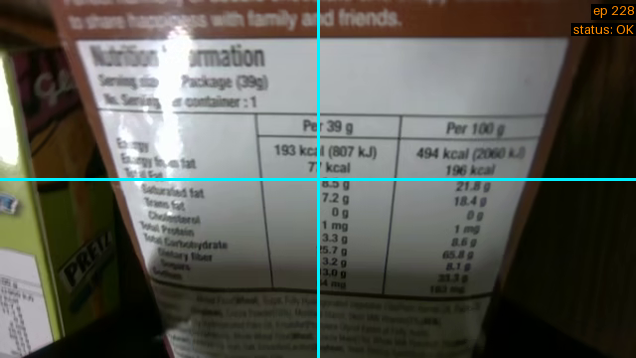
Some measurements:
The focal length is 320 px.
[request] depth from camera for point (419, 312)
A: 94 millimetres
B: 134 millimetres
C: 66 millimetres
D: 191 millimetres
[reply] C
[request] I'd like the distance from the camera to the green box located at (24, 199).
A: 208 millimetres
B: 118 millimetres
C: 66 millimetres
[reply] C
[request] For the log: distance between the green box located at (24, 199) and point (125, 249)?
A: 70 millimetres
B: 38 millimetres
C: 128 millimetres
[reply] B
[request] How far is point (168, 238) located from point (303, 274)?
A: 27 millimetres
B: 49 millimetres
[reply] A
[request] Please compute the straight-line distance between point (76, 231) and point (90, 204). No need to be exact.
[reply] 7 millimetres.
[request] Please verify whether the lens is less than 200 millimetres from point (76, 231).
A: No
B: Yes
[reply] B
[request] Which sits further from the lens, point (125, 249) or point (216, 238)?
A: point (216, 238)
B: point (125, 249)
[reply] B
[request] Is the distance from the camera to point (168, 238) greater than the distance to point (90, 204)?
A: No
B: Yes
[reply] A
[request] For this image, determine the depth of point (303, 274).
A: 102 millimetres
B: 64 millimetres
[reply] B
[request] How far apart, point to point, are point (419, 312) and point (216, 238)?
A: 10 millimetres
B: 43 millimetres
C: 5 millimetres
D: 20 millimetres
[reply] B
